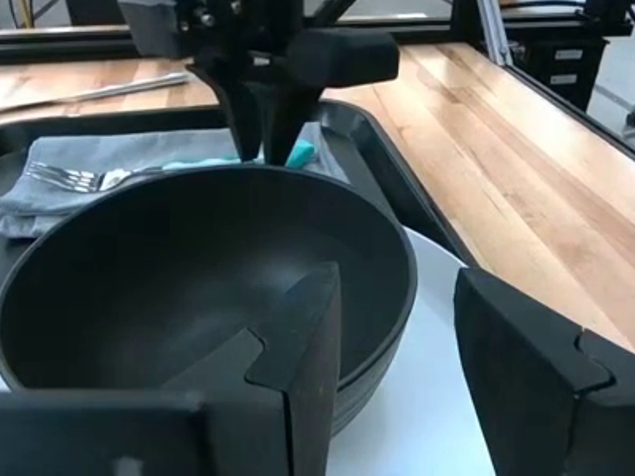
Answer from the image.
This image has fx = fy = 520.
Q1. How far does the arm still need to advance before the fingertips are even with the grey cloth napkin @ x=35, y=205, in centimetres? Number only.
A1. 22

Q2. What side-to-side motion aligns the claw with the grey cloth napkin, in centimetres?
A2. 22 to the left

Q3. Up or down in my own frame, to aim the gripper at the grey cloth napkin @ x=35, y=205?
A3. down

